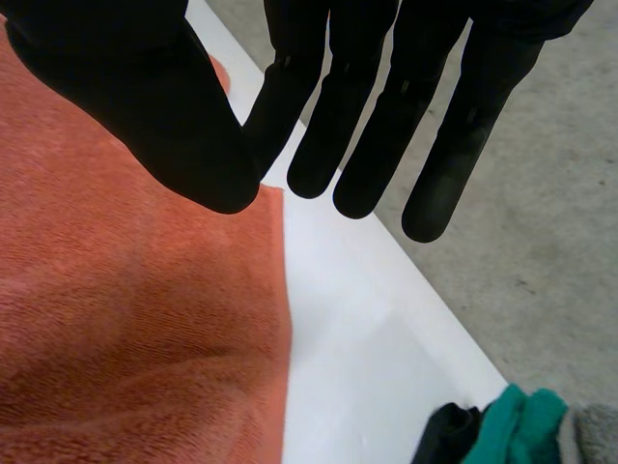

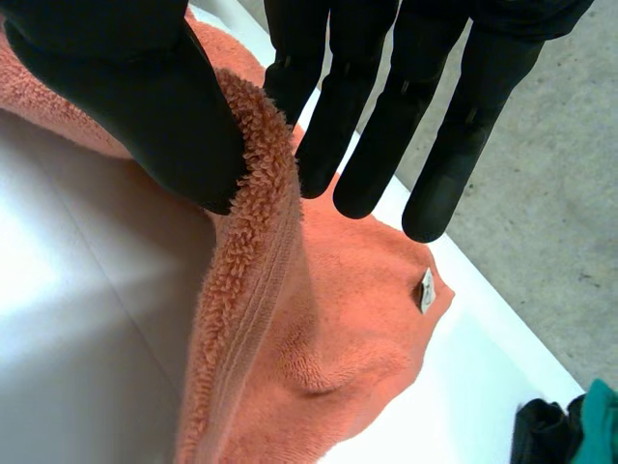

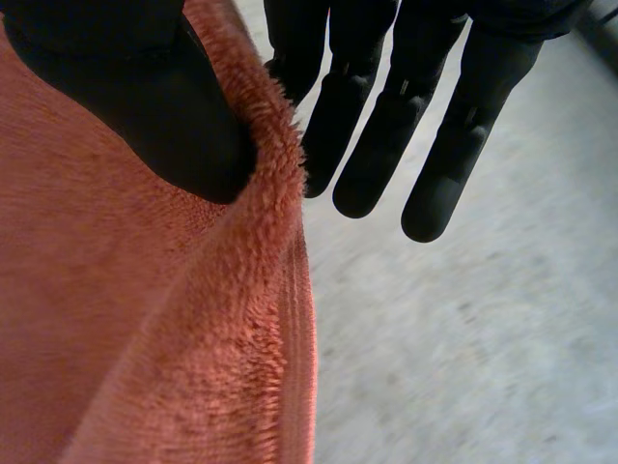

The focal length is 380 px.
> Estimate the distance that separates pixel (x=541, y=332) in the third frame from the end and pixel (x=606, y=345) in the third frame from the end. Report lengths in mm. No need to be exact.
Approximately 74 millimeters
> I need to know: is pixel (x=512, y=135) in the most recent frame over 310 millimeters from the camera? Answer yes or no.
Yes
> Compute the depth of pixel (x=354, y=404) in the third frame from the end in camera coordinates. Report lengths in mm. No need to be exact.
Approximately 289 millimeters
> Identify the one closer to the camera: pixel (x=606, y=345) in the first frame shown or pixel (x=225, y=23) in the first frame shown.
Pixel (x=606, y=345) in the first frame shown
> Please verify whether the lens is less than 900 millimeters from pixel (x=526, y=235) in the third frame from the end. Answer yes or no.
Yes
